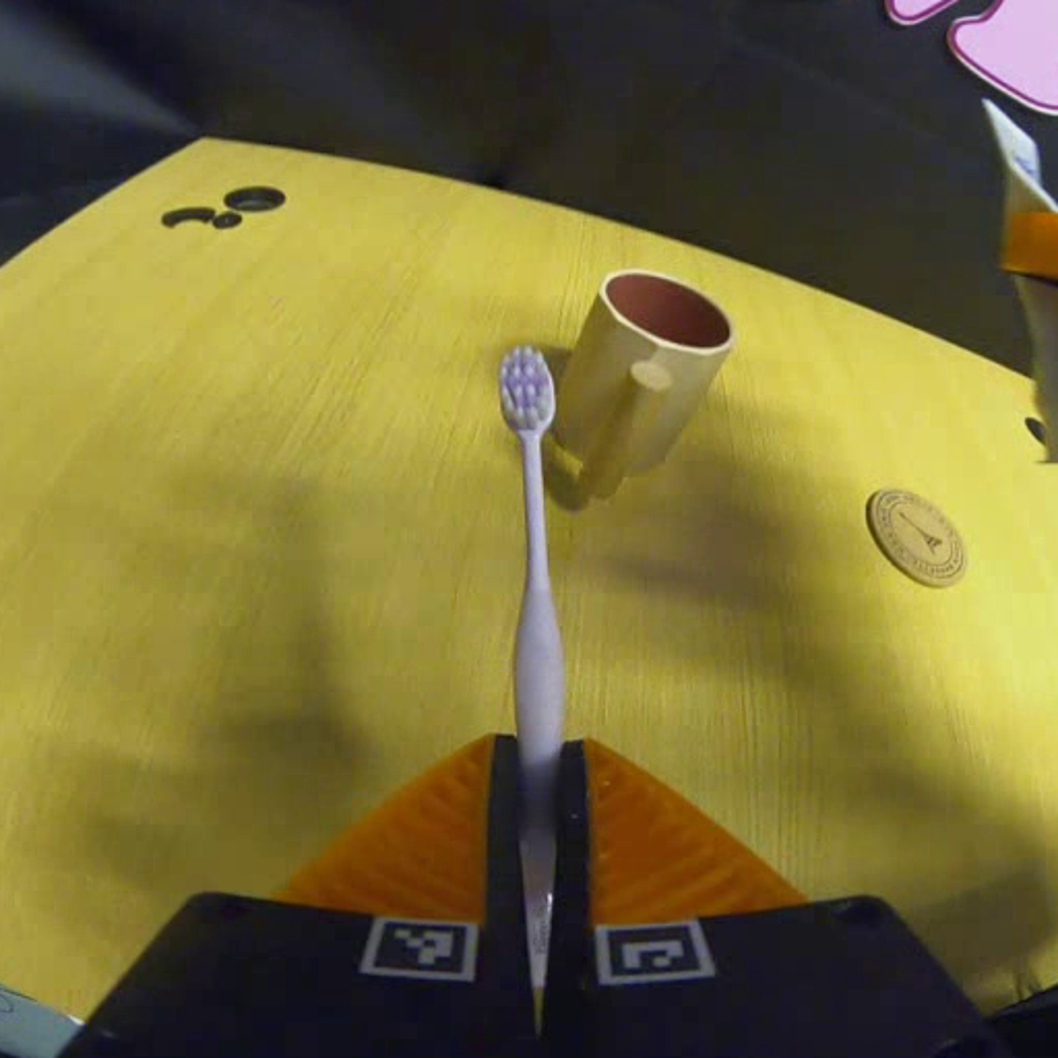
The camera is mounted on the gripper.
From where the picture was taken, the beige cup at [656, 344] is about 0.31m away.
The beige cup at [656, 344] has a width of 0.07m.
